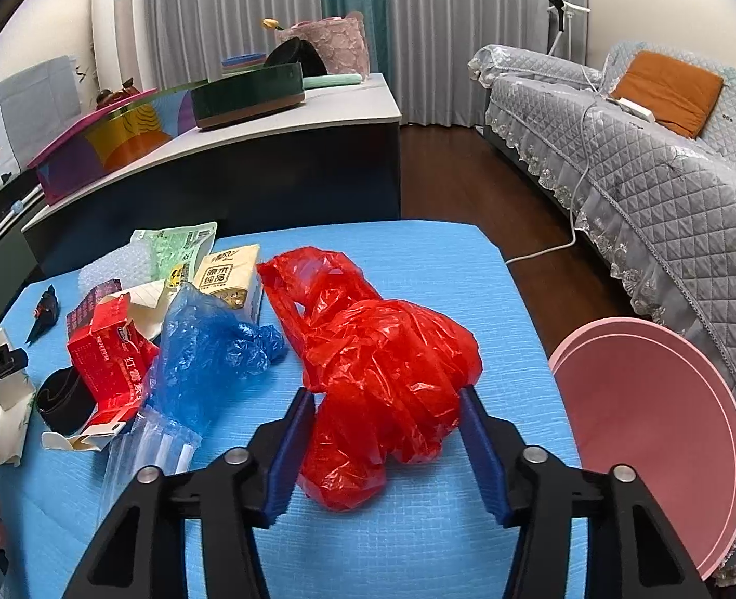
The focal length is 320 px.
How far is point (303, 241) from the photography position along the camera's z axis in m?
0.27

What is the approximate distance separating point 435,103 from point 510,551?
2.16 meters

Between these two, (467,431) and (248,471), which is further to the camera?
(467,431)

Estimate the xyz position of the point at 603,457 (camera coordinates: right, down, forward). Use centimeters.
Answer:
(31.0, 20.6, 29.8)

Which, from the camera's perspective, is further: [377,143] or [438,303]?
[377,143]

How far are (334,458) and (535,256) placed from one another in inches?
32.00

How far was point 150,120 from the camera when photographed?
28.0 centimetres

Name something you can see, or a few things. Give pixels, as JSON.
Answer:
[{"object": "sofa", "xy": [671, 184]}]

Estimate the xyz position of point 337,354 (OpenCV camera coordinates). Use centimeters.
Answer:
(-1.1, 1.9, 10.8)

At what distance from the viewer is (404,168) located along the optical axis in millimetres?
1272

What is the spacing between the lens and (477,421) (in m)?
0.09

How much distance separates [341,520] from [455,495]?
0.170 ft

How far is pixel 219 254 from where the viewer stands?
0.23 metres

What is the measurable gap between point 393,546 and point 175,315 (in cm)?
14.0

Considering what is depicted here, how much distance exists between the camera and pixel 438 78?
161.6 cm

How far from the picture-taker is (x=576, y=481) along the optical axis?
0.06 meters

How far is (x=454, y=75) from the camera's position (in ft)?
5.20

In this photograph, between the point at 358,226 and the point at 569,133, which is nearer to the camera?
the point at 358,226
